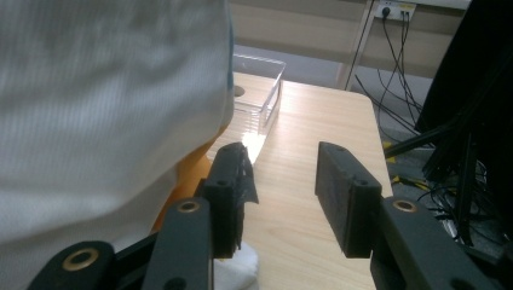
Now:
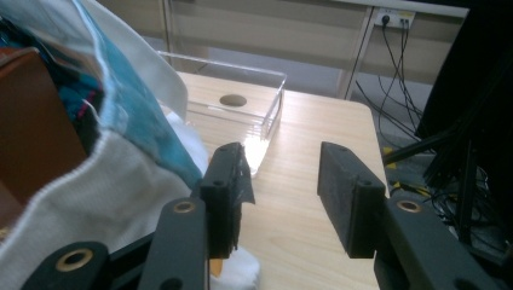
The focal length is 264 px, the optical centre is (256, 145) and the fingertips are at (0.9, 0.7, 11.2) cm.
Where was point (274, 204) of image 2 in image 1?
[272, 195]
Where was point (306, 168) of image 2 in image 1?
[305, 158]
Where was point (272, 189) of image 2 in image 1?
[271, 179]
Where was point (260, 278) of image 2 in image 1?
[260, 269]
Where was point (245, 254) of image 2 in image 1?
[244, 246]
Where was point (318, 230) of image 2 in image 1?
[318, 220]
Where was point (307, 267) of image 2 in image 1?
[307, 258]
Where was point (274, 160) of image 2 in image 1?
[272, 150]
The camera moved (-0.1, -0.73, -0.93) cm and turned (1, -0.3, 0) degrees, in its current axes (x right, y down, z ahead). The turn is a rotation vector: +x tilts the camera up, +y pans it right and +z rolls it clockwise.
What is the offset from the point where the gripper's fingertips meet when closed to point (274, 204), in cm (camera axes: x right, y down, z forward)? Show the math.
Match in image 1: (272, 195)
Lens distortion: small
Without the rotation = (272, 195) rotated by (-1, 0.3, 0) degrees = (273, 200)
Disparity in y = 200 - 204 = -4 px, too small to triangulate
Depth ≈ 30.1 cm
Right of the camera = (x - centre x) × depth / focal length = (274 - 256) × 30.1 / 264 = 2.1 cm
Down from the camera = (y - centre y) × depth / focal length = (204 - 145) × 30.1 / 264 = 6.7 cm
From the fingertips = (right, down, depth) - fingertips = (2.1, 6.7, 30.1) - (0.9, 0.7, 11.2) = (1.2, 6.0, 18.9) cm
Between the fingers? no
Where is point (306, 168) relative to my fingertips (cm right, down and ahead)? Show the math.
Match in image 1: (305, 158)
Lens distortion: small
Without the rotation = (305, 158) rotated by (-1, 0.3, 0) degrees = (306, 163)
Disparity in y = 163 - 168 = -5 px, too small to triangulate
Depth ≈ 35.4 cm
Right of the camera = (x - centre x) × depth / focal length = (306 - 256) × 35.4 / 264 = 6.7 cm
Down from the camera = (y - centre y) × depth / focal length = (168 - 145) × 35.4 / 264 = 3.1 cm
From the fingertips = (right, down, depth) - fingertips = (6.7, 3.1, 35.4) - (0.9, 0.7, 11.2) = (5.8, 2.4, 24.2) cm
Between the fingers? no
